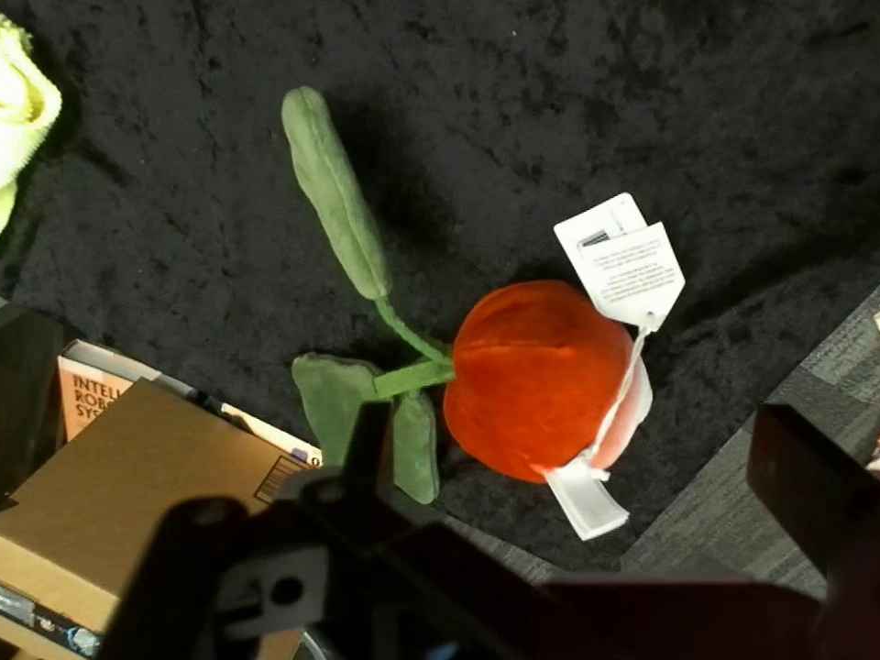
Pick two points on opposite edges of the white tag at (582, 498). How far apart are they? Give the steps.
Actual span ≈ 1.7 cm
Edges: (563, 510), (603, 487)
Span in the image = √((603 − 563)² + (510 − 487)²) = 46 px
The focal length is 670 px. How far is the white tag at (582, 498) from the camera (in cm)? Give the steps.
Distance = focal length × actual span ÷ span in the image = 670 × 1.7 ÷ 46 = 24.8 cm
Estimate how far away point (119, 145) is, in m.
0.310
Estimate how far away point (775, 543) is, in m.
1.458
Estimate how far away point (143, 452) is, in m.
0.784
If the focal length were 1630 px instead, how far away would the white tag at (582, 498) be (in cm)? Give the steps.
Distance = focal length × actual span ÷ span in the image = 1630 × 1.7 ÷ 46 = 60.2 cm
